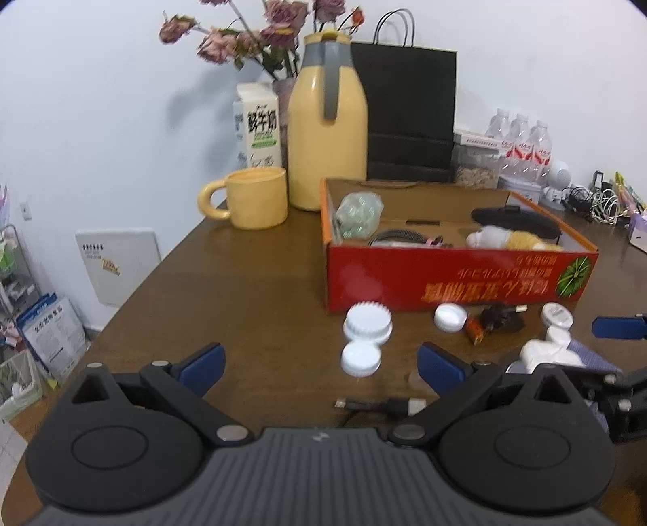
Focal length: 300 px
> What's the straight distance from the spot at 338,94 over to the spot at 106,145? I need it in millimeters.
781
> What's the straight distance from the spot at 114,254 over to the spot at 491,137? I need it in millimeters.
1223
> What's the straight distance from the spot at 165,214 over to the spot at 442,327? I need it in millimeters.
840
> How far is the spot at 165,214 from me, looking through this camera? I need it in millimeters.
816
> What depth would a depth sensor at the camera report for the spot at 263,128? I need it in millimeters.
523
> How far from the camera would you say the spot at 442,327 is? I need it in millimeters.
251
